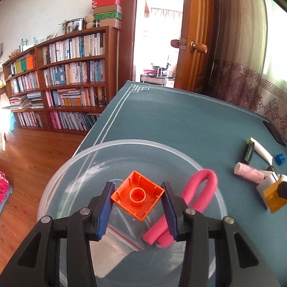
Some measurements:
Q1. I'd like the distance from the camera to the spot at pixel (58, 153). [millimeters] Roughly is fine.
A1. 1166

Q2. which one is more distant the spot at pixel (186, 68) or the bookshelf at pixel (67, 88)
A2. bookshelf at pixel (67, 88)

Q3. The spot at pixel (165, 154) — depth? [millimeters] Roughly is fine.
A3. 201

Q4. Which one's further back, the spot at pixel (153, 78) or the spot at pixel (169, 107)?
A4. spot at pixel (153, 78)

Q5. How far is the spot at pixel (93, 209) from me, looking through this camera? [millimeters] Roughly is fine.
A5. 74

